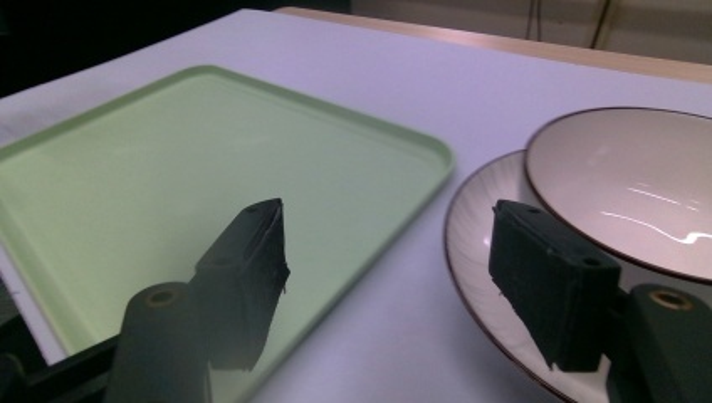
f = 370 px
Determine the distance from the plate located at (477,244) to the tray located at (170,177). Measure in inches.
10.0

How far are the spot at (252,200) and the spot at (321,113) from each other? Measure in inches.
5.0

how far away is the tray located at (170,177) from the camera in this shot
Measure in inches.
12.1

distance from camera to the spot at (350,141)? Measure in inches.
12.5

how much farther is the spot at (350,37) compared to the spot at (321,113)
Measure in inches.
6.5

